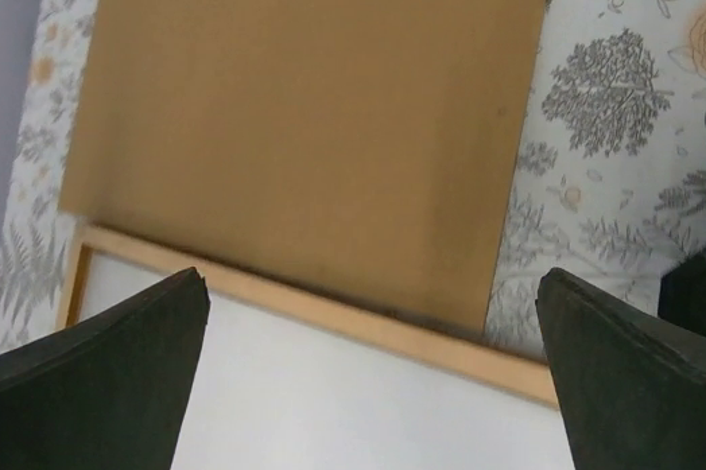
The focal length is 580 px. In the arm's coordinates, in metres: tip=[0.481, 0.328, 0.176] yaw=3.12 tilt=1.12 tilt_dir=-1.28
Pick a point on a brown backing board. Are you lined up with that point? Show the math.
Brown backing board: at (294, 144)
Where the gripper would land if lowered straight down: (549, 291)
Error right in the picture ≈ -0.159 m
Error up in the picture ≈ 0.097 m
Picture right, in the arm's axes = (cos(yaw), sin(yaw)) = (cos(3.12), sin(3.12)) = (-1.000, 0.022)
Picture up, in the arm's axes = (-sin(yaw), cos(yaw)) = (-0.022, -1.000)
Move = error right × picture right + error up × picture up = -0.159 × (-1.000, 0.022) + 0.097 × (-0.022, -1.000) = (0.157, -0.100) m
Goal = tip + move = (0.481, 0.328) + (0.157, -0.100) = (0.638, 0.228) m
Length of the move = √(0.157² + (-0.100)²) = 0.186 m
Lined up (within 0.02 m)? 0.186 ≥ 0.02, so no
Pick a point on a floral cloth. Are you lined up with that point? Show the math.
Floral cloth: at (679, 129)
Where the gripper would land if lowered straight down: (549, 291)
Error right in the picture ≈ 0.063 m
Error up in the picture ≈ 0.073 m
Picture right, in the arm's axes = (cos(yaw), sin(yaw)) = (cos(3.12), sin(3.12)) = (-1.000, 0.022)
Picture up, in the arm's axes = (-sin(yaw), cos(yaw)) = (-0.022, -1.000)
Move = error right × picture right + error up × picture up = 0.063 × (-1.000, 0.022) + 0.073 × (-0.022, -1.000) = (-0.065, -0.072) m
Goal = tip + move = (0.481, 0.328) + (-0.065, -0.072) = (0.416, 0.256) m
Length of the move = √((-0.065)² + (-0.072)²) = 0.097 m
Lined up (within 0.02 m)? 0.097 ≥ 0.02, so no
